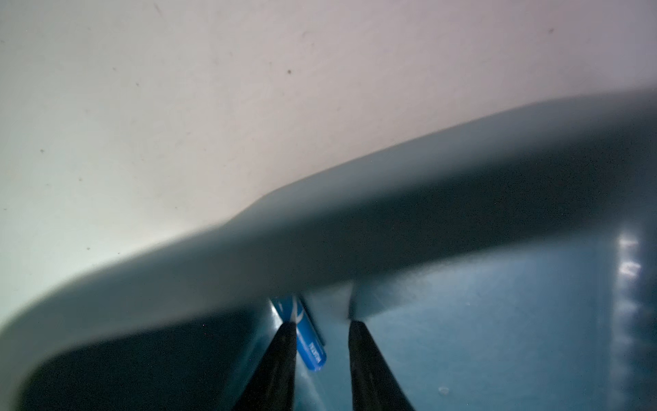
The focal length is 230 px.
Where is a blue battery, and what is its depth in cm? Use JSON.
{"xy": [288, 306], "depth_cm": 10.0}
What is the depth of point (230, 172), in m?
0.08
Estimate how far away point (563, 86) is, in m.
0.06
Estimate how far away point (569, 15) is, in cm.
5.6
